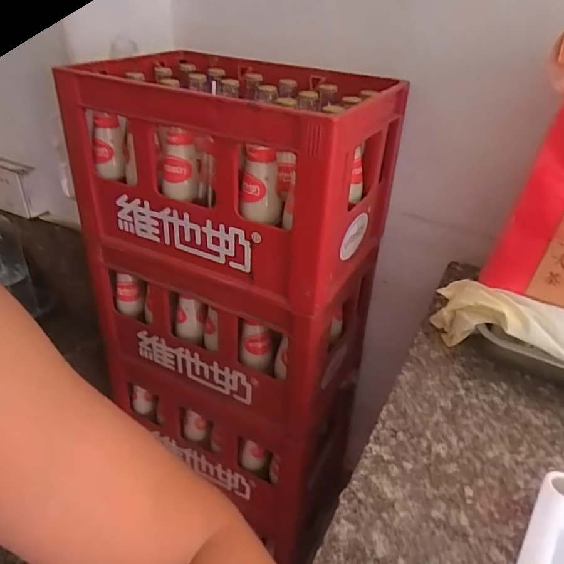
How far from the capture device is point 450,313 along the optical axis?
57.5 cm

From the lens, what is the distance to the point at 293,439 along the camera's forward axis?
0.742 metres

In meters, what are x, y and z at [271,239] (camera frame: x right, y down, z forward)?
(-0.014, -0.053, 0.599)

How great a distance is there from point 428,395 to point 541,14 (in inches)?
27.92

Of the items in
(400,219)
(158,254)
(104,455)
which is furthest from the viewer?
(400,219)

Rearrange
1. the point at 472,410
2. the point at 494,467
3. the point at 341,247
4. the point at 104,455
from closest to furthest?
the point at 104,455 → the point at 494,467 → the point at 472,410 → the point at 341,247

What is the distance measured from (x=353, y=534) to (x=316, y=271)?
29.6 centimetres

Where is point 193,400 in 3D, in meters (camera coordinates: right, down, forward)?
(-0.156, 0.209, 0.832)

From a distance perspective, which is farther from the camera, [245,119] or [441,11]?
[441,11]

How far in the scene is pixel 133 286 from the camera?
32.34 inches

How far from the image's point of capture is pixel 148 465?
0.288m

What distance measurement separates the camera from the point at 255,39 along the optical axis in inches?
27.97

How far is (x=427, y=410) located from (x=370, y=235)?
33.2 cm

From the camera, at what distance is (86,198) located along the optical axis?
727 millimetres

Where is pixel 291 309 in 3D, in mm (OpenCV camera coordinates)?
(13, 36, 620)

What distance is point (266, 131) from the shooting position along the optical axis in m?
0.527

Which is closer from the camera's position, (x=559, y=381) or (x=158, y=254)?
(x=559, y=381)

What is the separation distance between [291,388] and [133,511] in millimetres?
443

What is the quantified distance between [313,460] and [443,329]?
18.08 inches

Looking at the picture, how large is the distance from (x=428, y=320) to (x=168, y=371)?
0.460 metres

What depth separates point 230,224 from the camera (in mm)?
616

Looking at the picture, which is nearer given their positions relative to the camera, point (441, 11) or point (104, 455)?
point (104, 455)

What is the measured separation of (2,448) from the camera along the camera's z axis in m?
0.232
